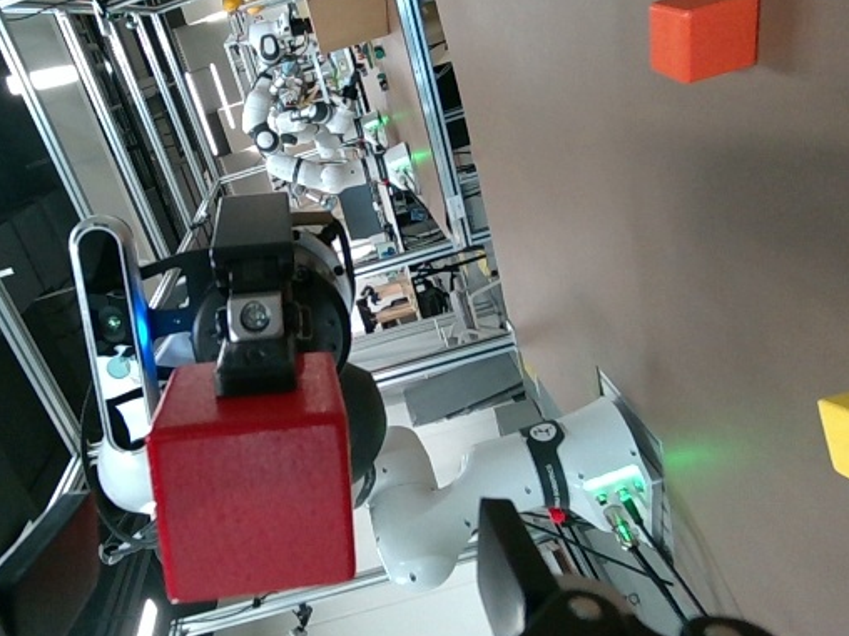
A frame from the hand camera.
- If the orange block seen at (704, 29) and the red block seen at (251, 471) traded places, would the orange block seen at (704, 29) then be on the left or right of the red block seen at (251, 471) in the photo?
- left
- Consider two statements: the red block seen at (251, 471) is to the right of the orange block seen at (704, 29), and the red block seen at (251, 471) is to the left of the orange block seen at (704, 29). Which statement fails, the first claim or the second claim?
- the first claim
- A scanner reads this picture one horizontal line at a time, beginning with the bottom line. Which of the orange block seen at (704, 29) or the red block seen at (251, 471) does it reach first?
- the red block
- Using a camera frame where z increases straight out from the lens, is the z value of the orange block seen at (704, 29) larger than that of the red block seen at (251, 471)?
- yes
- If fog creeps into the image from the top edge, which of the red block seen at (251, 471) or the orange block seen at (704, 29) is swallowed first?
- the orange block
